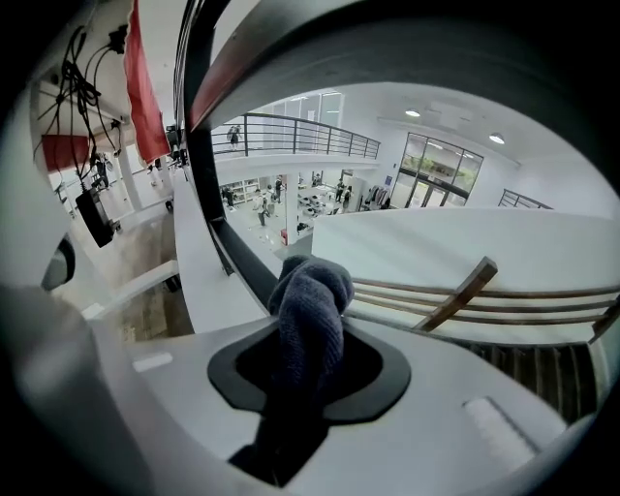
Ranking the spot at pixel 411,215 and the spot at pixel 415,172 by distance from the camera, which comes out farther?
the spot at pixel 415,172

Determine the distance from the handrail at pixel 237,255 to the spot at pixel 434,196.
26.1 feet

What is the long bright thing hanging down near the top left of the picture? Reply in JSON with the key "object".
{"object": "red fabric"}

Estimate the distance from the camera to the handrail at pixel 237,255.
0.6 feet

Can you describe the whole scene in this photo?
A fisheye view looks from an upper level over a bright, white-walled indoor space with people and equipment on the floor below. A bunched dark cloth is in the foreground over a pale surface, with railings and a staircase beyond. Red fabric and tangled black cables hang on the left.

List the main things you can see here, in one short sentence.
I can see a dark cloth, railings, stairs, black cables, red fabric, tall windows, ceiling lights and several people.

